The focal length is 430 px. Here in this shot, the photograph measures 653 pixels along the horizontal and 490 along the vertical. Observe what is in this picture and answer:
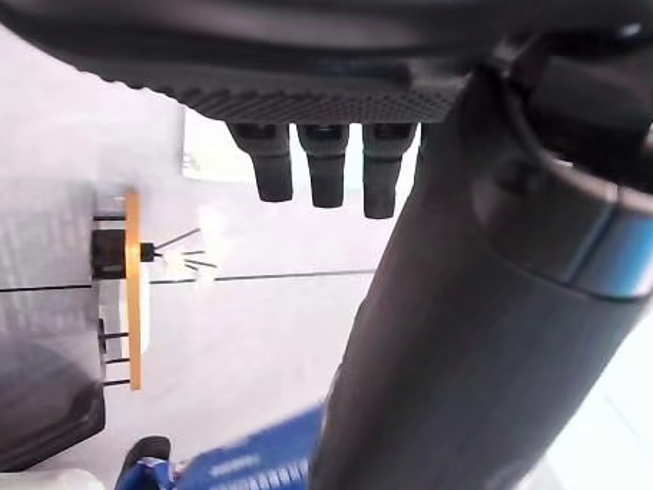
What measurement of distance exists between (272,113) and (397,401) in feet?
0.195

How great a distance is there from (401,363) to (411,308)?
0.039 feet

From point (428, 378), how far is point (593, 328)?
0.028 metres

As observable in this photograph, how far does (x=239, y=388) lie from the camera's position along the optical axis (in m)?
0.844

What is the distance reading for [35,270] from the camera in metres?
0.634

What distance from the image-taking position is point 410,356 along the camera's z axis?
76mm

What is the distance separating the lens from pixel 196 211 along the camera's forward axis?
2.037ft

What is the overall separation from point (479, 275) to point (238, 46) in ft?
0.143

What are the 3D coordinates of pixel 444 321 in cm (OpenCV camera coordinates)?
(1.9, 1.2, 6.8)

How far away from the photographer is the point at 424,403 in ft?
0.257

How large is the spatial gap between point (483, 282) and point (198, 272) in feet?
2.141

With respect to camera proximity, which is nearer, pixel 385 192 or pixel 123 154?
pixel 385 192

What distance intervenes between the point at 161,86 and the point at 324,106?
0.027m

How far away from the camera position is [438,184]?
6.4cm

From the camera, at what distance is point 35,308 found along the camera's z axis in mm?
675

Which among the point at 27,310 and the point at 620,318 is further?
the point at 27,310

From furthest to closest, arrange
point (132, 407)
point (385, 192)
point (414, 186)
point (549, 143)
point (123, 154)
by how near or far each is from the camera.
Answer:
1. point (132, 407)
2. point (123, 154)
3. point (385, 192)
4. point (414, 186)
5. point (549, 143)

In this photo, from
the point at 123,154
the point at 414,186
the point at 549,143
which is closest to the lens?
the point at 549,143

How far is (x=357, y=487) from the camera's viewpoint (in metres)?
0.097

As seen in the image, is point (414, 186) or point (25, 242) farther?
point (25, 242)

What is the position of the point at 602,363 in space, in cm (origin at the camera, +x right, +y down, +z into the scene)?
(4.3, 1.8, 6.4)

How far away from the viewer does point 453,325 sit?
6.7 cm

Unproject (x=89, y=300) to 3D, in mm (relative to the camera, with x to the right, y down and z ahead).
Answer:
(-349, 82, 680)
